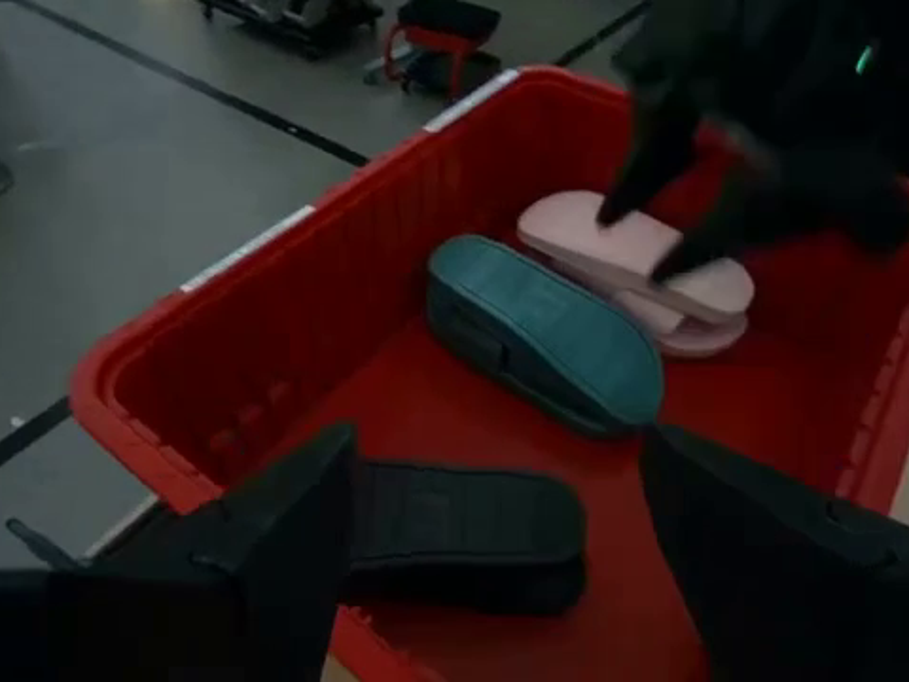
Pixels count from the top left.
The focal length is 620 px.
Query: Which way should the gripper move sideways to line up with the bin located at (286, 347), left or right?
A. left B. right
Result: A
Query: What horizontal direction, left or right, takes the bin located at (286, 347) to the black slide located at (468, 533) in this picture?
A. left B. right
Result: B
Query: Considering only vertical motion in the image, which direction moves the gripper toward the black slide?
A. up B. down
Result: B
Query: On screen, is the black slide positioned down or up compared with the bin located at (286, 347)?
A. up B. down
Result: B
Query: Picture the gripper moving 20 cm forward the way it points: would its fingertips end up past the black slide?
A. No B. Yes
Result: A
